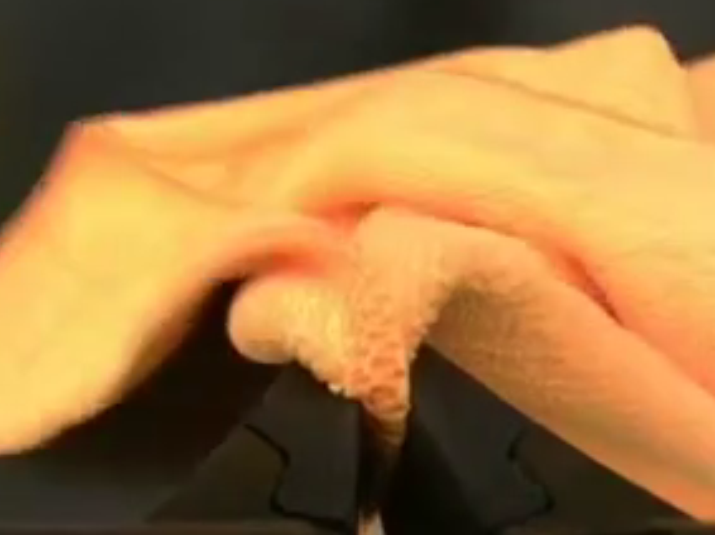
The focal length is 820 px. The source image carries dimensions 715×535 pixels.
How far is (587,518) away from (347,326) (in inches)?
1.60

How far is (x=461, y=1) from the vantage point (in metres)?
0.268

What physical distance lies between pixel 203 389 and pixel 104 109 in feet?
0.340

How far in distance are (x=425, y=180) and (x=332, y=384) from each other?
98mm

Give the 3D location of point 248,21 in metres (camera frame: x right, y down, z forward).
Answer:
(-0.038, -0.085, 0.274)

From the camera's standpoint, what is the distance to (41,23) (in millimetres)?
284

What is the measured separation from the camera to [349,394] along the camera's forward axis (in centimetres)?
8.4

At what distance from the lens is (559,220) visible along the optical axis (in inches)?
6.78

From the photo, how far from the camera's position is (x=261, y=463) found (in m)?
0.068

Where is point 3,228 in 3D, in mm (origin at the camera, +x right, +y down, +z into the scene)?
(-116, -13, 257)

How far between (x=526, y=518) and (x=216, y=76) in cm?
23.1

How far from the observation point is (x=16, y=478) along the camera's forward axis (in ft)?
0.752

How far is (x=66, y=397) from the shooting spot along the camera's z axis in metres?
0.207

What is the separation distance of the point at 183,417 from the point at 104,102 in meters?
0.112

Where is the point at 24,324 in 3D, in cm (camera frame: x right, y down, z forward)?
(-9.1, 1.6, 21.8)

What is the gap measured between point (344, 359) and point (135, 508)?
0.512ft

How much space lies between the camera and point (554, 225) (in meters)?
0.172

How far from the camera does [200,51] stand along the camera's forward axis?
10.73 inches
